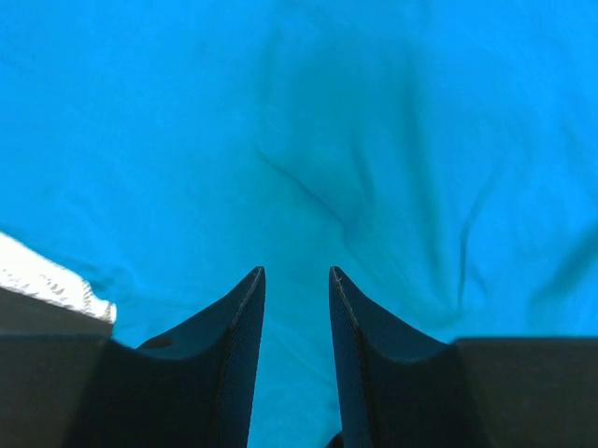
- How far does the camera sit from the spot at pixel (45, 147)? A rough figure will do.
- 0.22 meters
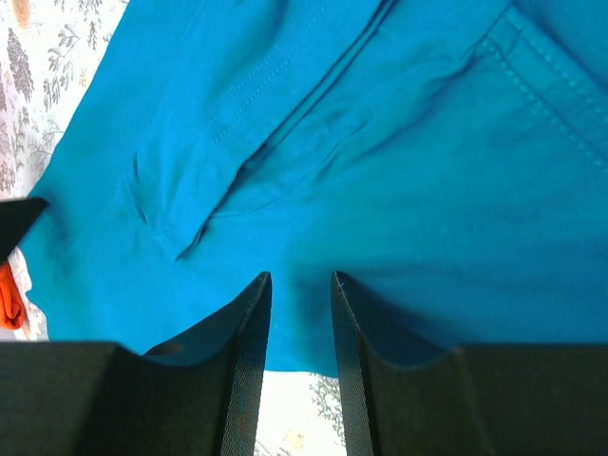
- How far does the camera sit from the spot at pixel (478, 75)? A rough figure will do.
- 0.10 meters
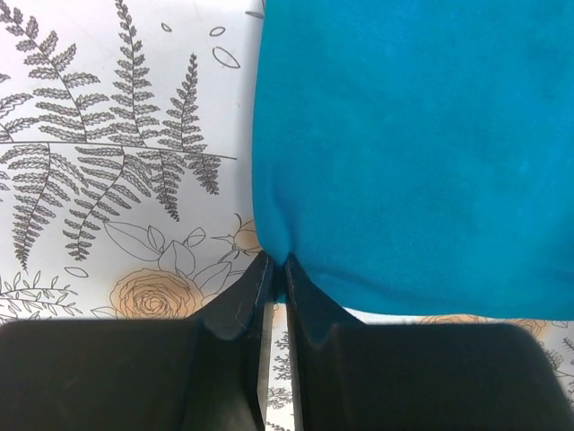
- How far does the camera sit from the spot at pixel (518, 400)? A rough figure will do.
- 0.03 meters
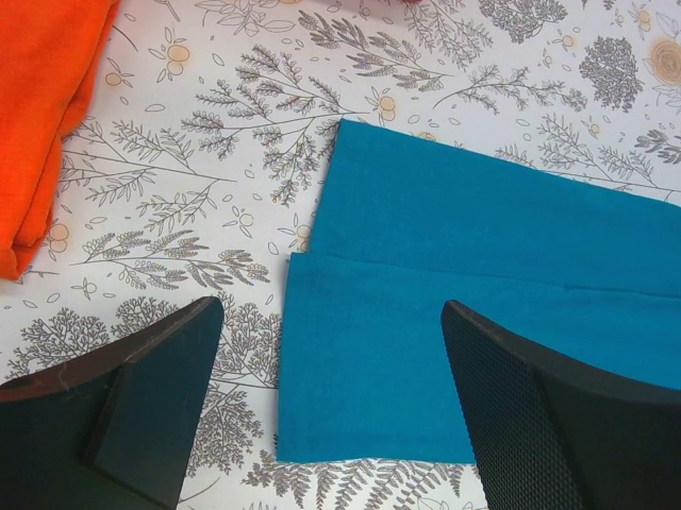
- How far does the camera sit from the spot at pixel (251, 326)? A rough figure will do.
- 0.25 meters
